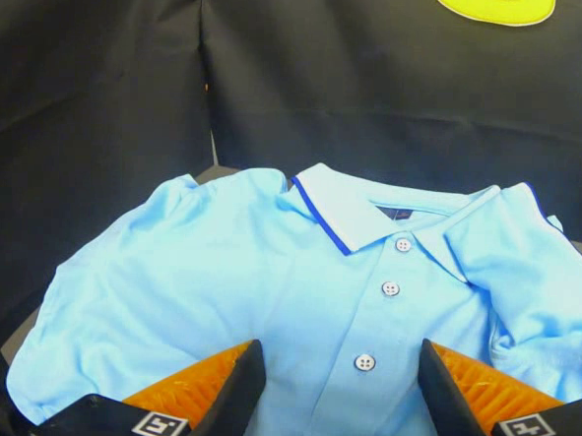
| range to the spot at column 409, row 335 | 14.9 cm |
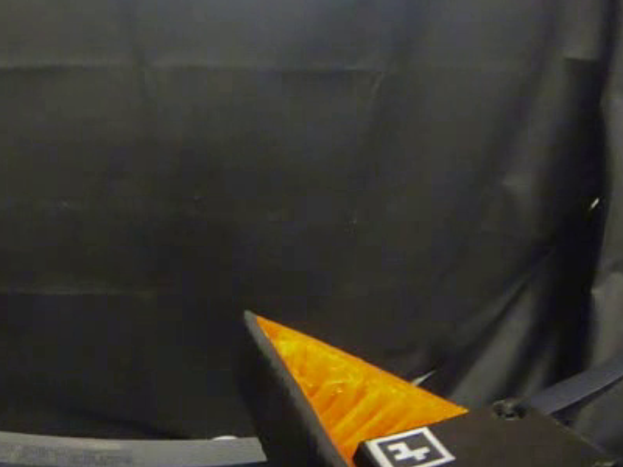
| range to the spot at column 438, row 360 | 114.6 cm |
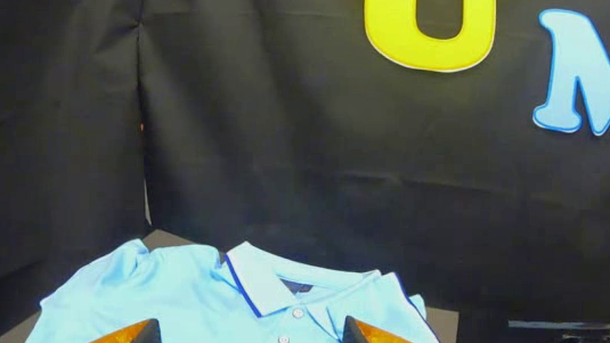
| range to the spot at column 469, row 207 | 79.6 cm |
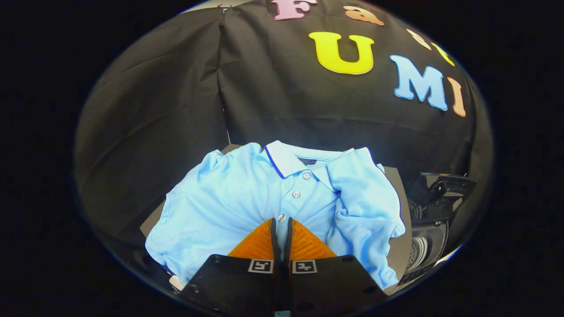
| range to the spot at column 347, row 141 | 70.6 cm |
